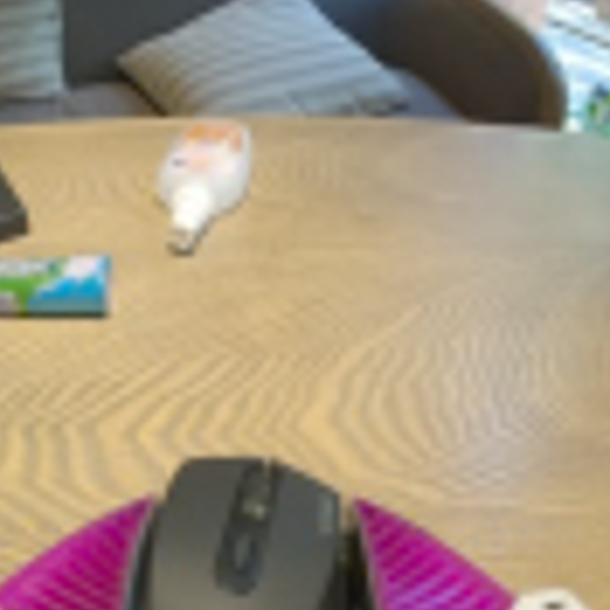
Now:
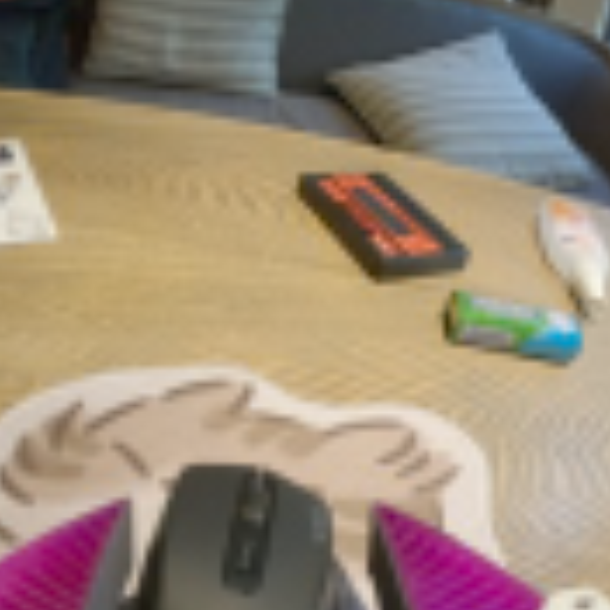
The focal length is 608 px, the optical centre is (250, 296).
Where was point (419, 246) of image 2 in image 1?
out of view
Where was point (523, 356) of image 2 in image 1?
[45, 311]
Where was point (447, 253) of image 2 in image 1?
out of view
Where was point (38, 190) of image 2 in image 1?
out of view
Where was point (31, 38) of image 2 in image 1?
out of view
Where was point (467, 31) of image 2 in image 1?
out of view
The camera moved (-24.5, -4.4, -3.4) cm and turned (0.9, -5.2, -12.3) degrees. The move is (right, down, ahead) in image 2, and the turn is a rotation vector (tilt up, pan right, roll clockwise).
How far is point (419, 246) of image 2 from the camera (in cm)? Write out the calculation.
Same point in image 1: out of view, so can't triangulate
Depth by eye ≈ 39.8 cm
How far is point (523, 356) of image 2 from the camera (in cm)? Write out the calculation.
Same point in image 1: (45, 311)
Lens distortion: too large to triangulate
Depth by eye ≈ 34.5 cm
